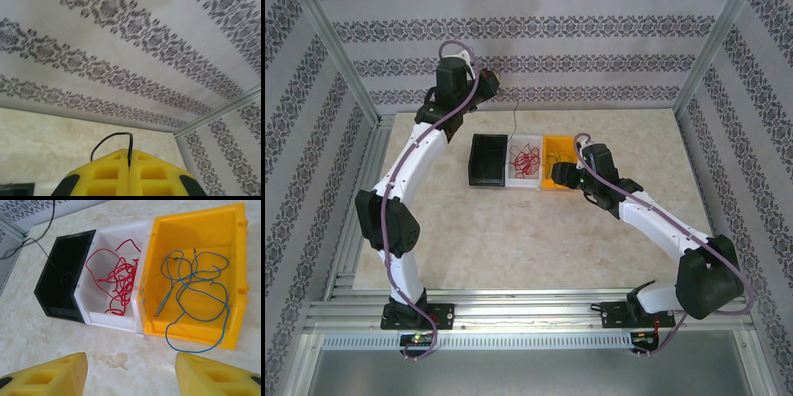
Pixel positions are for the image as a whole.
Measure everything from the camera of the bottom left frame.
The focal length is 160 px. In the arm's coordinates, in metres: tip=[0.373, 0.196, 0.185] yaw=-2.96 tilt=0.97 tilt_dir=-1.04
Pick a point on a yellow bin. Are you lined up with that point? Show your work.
Yellow bin: pixel (236, 261)
Going straight down, the gripper lands at: (183, 368)
Error right in the picture ≈ 0.087 m
Error up in the picture ≈ 0.107 m
Picture right, in the arm's axes = (cos(yaw), sin(yaw)) = (cos(-2.96), sin(-2.96)) = (-0.984, -0.181)
Picture up, in the arm's axes = (-sin(yaw), cos(yaw)) = (0.181, -0.984)
Move = error right * picture right + error up * picture up = 0.087 * (-0.984, -0.181) + 0.107 * (0.181, -0.984) = (-0.066, -0.121) m
Goal = tip + move = (0.373, 0.196) + (-0.066, -0.121) = (0.307, 0.075) m
Length of the move = sqrt((-0.066)^2 + (-0.121)^2) = 0.138 m
Lined up (within 0.02 m)? 0.138 >= 0.02, so no
